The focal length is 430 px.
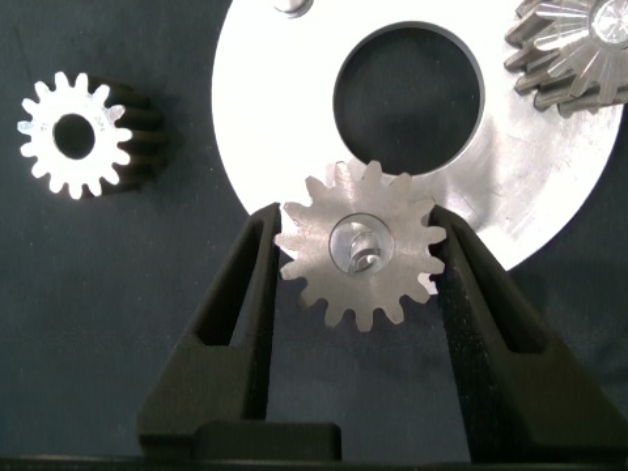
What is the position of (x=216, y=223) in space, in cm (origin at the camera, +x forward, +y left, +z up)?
(16.7, 3.8, 0.5)

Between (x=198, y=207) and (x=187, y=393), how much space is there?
108 millimetres

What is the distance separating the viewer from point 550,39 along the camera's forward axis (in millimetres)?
114

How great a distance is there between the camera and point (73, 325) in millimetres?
185

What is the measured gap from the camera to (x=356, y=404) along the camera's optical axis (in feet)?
0.580

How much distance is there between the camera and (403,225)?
0.104m

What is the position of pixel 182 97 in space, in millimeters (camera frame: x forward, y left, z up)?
(159, 49, 52)

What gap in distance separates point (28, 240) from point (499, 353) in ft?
0.615

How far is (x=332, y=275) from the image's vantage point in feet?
0.342

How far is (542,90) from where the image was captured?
135mm

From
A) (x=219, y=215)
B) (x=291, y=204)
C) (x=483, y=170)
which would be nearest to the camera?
(x=291, y=204)

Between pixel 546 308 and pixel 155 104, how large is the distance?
6.59 inches

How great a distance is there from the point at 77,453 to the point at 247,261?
168 mm

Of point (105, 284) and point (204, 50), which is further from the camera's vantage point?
point (105, 284)

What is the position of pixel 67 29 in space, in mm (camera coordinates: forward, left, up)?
(160, 94, 78)

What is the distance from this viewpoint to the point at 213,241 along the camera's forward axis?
0.169 m

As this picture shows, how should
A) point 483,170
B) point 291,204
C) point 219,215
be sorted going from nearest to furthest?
point 291,204 < point 483,170 < point 219,215

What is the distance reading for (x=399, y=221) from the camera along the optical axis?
10.4 centimetres

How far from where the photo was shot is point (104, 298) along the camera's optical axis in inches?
7.10

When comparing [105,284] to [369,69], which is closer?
[369,69]

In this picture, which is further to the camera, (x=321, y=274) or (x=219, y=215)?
(x=219, y=215)

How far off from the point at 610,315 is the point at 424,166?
90mm

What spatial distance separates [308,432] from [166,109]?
0.137 meters
